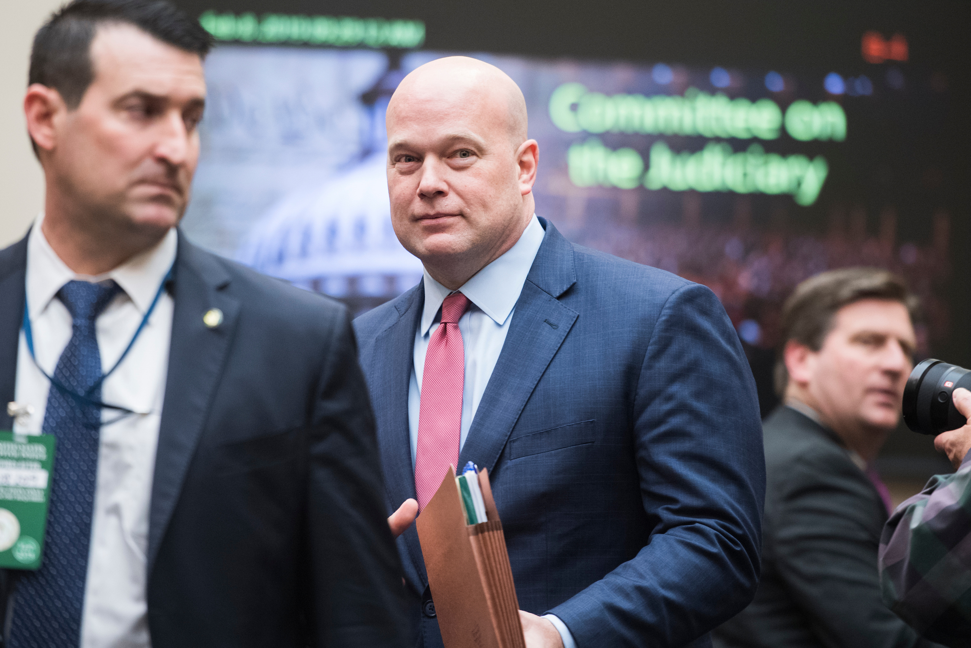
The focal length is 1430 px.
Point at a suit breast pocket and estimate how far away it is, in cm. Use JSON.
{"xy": [552, 439], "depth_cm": 164.3}
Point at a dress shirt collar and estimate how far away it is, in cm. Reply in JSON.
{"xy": [126, 274], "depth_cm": 136.4}
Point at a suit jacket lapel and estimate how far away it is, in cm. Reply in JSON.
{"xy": [188, 377], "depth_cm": 132.1}
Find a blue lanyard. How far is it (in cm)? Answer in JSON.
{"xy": [100, 381], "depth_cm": 131.9}
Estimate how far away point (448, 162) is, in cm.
173.1
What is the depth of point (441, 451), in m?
1.682
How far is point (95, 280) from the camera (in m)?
1.370
